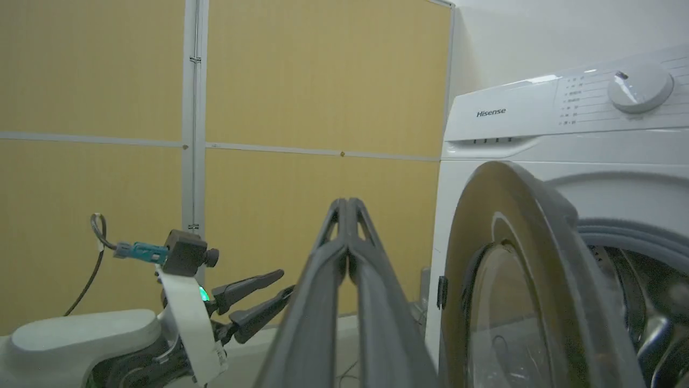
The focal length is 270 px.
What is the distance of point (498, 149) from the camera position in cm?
44.4

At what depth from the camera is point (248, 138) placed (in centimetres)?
91.1

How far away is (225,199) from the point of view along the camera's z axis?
35.76 inches

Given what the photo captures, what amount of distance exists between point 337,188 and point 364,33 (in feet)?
2.03

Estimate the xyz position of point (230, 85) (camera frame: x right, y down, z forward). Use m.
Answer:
(-0.378, -0.357, 0.871)

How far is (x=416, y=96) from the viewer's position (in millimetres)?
1136

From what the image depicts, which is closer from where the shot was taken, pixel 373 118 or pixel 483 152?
pixel 483 152

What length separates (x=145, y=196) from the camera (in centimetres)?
81.8

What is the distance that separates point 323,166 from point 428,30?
751mm

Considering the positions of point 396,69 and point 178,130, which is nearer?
point 178,130

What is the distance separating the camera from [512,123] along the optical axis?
0.42 metres

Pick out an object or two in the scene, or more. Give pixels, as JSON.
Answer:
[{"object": "door", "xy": [511, 258]}]

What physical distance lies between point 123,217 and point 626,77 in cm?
115.9

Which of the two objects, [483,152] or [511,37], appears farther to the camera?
[511,37]

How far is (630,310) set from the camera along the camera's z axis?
31.3cm

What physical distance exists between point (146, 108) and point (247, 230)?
0.50 metres

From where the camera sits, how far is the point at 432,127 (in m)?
1.19

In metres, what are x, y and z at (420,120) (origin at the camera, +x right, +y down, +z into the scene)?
(0.337, -0.319, 1.158)
